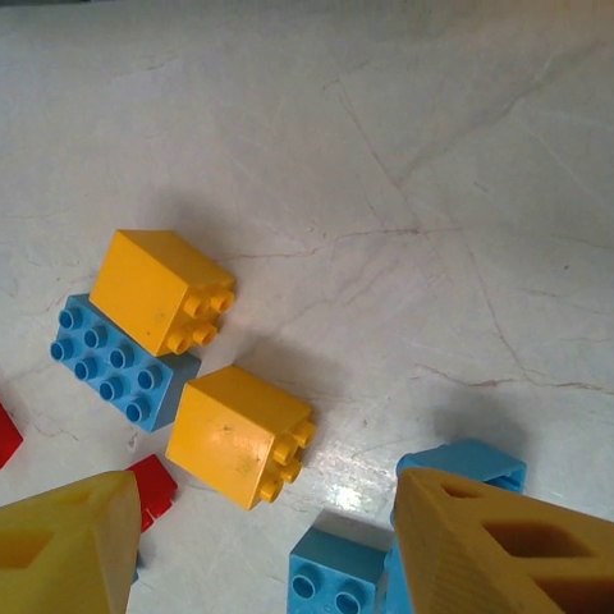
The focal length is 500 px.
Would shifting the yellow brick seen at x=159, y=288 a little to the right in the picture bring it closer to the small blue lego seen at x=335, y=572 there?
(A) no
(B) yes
(B)
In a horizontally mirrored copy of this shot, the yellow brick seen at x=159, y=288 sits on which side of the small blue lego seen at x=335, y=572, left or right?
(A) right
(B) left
(A)
